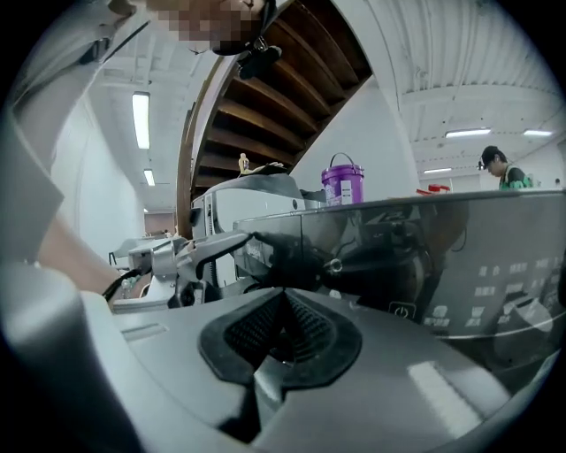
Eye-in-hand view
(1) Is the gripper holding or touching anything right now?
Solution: The gripper doesn't appear to be holding anything.
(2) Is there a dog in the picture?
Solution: No, there isn't.
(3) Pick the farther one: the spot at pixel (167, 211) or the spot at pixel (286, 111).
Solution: the spot at pixel (167, 211)
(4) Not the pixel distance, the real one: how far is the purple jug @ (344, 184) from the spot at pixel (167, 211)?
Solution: 7.790 meters
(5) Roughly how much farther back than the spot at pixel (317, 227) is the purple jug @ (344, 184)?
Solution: 0.317 meters
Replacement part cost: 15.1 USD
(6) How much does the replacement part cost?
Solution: 15.1 USD
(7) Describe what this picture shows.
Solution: A fisheye view over a gripper shows a dark, glossy appliance panel with a power symbol, a purple bucket behind it, a wooden staircase overhead, and people in a white room.
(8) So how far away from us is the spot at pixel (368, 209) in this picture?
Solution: 0.082 meters
